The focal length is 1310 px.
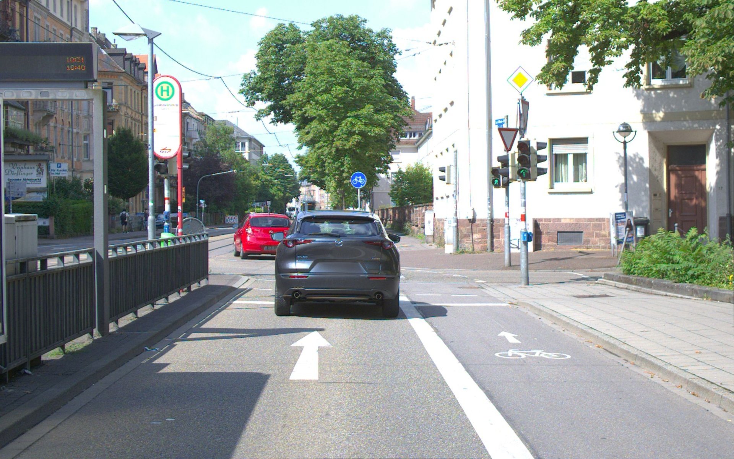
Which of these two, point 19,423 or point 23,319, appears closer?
point 19,423

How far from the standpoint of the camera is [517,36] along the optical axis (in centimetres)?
4042

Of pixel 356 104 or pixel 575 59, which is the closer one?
pixel 575 59

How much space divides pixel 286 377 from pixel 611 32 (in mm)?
21985

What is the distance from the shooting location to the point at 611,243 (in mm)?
39388

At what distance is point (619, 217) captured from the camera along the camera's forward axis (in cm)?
3933

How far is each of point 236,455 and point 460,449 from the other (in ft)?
4.59

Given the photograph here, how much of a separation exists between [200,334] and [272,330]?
1.18 m

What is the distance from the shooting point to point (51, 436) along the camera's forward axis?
28.8 ft

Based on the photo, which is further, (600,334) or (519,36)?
(519,36)

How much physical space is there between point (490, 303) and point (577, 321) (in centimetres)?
503

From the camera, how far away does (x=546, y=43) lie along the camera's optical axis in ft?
109

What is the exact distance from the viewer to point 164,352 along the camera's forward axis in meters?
14.0

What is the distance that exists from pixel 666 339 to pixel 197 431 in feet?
23.7

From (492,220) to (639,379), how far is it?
94.5 feet

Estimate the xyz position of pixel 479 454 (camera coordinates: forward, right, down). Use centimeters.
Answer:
(814, 71, 142)

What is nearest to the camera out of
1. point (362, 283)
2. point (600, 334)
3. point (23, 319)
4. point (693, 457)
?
point (693, 457)

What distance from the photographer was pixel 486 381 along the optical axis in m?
11.6

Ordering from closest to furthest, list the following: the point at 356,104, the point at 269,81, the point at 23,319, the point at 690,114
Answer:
the point at 23,319 < the point at 690,114 < the point at 356,104 < the point at 269,81

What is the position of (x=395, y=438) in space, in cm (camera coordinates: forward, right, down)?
(871, 21, 141)

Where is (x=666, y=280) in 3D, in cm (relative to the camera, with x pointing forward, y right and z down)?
(2394, 552, 101)

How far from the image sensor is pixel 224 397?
10566 mm

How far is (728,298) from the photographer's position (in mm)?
19109
